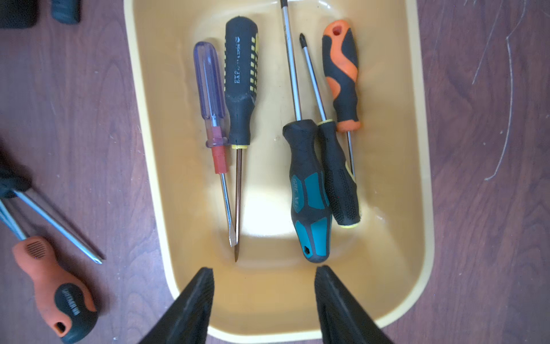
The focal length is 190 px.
| pixel x=84, y=37 range from camera | 0.18 m |
| pixel x=275, y=73 camera distance | 0.17 m |
| d(pixel x=435, y=28, pixel x=379, y=174) | 0.13 m |
| pixel x=379, y=174 camera distance | 0.15 m |
